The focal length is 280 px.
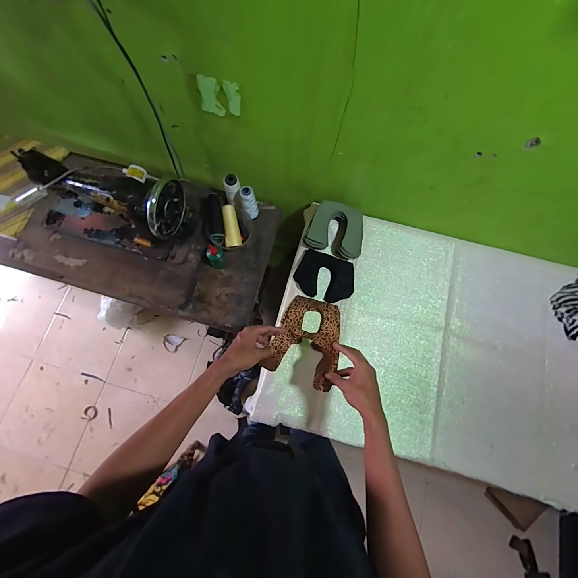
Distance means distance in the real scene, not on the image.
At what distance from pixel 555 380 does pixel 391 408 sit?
0.413 meters

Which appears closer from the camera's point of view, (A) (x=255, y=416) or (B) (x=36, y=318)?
(A) (x=255, y=416)

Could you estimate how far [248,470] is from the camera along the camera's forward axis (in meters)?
0.396

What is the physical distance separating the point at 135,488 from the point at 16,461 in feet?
4.627

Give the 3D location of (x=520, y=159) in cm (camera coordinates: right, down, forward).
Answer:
(42.5, -23.7, 52.7)

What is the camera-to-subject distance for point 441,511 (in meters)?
1.286

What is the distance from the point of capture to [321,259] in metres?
0.765

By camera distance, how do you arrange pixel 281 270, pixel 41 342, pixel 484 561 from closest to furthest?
1. pixel 281 270
2. pixel 484 561
3. pixel 41 342

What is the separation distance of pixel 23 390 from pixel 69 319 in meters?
0.379

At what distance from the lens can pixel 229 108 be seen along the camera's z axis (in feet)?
1.939

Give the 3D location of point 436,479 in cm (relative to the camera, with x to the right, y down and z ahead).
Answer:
(68.4, 88.1, 132.4)

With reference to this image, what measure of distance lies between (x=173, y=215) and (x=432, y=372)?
752 mm

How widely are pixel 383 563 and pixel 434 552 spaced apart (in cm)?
128.0

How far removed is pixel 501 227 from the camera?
72.1cm

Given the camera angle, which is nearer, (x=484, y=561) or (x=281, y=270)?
(x=281, y=270)

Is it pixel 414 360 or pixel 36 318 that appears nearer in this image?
pixel 414 360

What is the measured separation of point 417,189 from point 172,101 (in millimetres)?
600

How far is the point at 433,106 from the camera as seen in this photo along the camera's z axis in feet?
1.572

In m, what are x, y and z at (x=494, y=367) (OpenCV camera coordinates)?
(0.527, 0.202, 0.737)

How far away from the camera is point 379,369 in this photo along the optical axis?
728 millimetres

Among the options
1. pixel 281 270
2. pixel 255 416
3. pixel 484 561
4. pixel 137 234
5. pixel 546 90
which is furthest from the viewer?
pixel 484 561

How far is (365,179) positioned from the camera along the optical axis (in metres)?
0.692

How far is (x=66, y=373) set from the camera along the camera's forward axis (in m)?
1.392
